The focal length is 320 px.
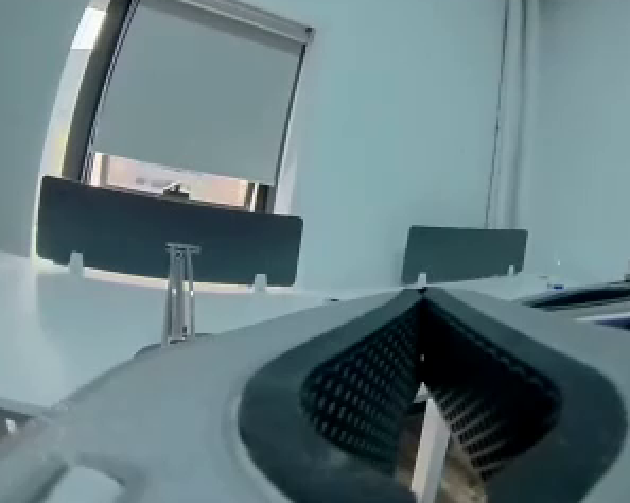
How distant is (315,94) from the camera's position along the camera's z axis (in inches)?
44.46

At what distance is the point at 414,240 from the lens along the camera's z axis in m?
1.272

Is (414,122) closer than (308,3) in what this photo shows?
No

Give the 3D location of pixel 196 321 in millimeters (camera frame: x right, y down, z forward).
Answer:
(-299, 182, 878)

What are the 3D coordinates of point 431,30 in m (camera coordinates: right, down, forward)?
(0.508, -1.039, 1.206)

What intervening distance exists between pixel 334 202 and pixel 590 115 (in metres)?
1.421

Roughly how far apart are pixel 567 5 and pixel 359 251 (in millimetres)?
1937

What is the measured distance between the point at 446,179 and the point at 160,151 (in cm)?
123.2

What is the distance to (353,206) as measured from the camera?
1291 mm

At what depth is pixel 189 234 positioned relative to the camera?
3.404 ft

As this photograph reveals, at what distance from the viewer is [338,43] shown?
1.105m

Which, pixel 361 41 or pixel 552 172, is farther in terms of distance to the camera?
pixel 552 172

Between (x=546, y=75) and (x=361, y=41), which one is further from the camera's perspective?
(x=546, y=75)

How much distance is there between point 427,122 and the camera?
1317 mm

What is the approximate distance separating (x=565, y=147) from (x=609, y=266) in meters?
0.692

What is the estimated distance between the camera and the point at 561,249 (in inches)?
55.01

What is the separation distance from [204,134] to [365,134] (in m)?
0.633

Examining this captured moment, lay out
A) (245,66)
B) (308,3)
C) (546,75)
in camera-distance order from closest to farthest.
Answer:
(308,3)
(245,66)
(546,75)

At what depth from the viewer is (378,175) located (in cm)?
129.8

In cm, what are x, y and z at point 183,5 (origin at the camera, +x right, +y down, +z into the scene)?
(-59.3, -88.4, 104.6)

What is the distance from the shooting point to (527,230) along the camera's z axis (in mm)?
1505

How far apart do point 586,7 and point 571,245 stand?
4.758ft

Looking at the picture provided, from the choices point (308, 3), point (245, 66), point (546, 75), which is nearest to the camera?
point (308, 3)
